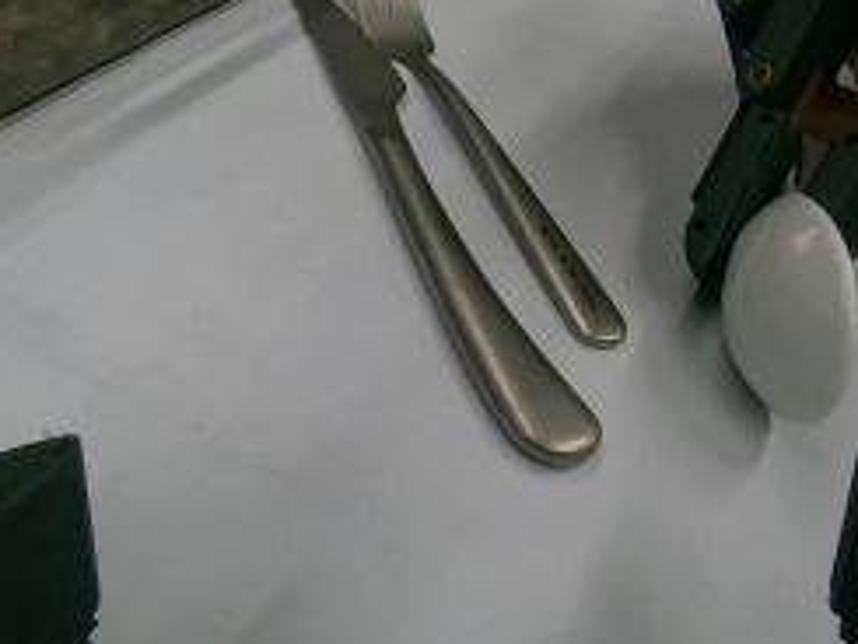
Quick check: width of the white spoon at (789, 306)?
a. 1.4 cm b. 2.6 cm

b

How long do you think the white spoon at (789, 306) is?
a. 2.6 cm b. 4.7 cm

b

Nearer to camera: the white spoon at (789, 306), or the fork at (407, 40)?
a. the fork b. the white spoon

b

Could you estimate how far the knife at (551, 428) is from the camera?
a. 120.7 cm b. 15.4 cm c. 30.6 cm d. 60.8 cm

b

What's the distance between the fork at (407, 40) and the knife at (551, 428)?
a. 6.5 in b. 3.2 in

a

